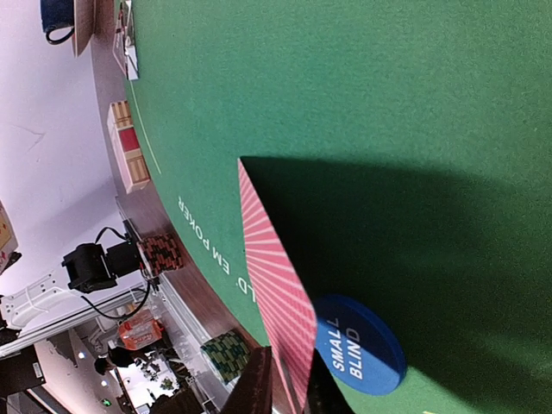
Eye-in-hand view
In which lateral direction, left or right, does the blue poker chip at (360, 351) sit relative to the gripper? Right
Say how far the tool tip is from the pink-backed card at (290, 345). 17 millimetres
